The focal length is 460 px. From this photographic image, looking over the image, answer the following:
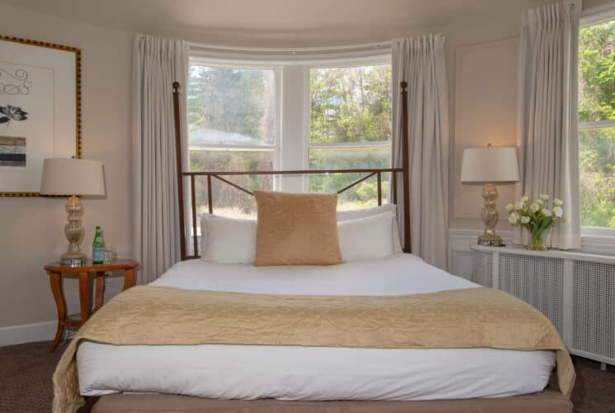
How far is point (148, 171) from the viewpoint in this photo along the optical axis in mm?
3516

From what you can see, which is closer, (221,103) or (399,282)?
(399,282)

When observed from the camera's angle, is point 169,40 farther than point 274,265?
Yes

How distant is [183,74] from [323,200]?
1.60 meters

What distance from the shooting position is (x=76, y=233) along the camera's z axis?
10.2 feet

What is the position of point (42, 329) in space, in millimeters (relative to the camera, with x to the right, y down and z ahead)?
(-1894, 882, 3299)

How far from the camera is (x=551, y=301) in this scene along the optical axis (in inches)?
111

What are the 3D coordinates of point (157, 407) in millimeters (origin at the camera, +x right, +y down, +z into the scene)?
(-511, 684, 1570)

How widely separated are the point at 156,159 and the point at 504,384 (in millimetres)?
2866

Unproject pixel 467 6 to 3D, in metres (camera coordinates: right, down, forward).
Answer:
(1.14, -1.43, 3.29)

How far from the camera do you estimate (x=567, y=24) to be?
295cm

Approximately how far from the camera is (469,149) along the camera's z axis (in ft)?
10.5

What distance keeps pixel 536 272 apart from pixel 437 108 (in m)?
1.39

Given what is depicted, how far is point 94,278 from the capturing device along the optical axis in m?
3.55

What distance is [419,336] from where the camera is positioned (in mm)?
1586

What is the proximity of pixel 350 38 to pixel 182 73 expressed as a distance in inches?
55.0

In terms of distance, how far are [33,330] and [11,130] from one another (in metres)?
1.40

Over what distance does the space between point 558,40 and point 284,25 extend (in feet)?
6.36

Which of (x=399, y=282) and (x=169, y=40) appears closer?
(x=399, y=282)

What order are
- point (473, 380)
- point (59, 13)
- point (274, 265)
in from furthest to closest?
point (59, 13)
point (274, 265)
point (473, 380)

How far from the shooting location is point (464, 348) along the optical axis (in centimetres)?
159

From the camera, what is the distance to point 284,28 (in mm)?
3666

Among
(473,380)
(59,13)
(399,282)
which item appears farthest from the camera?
(59,13)
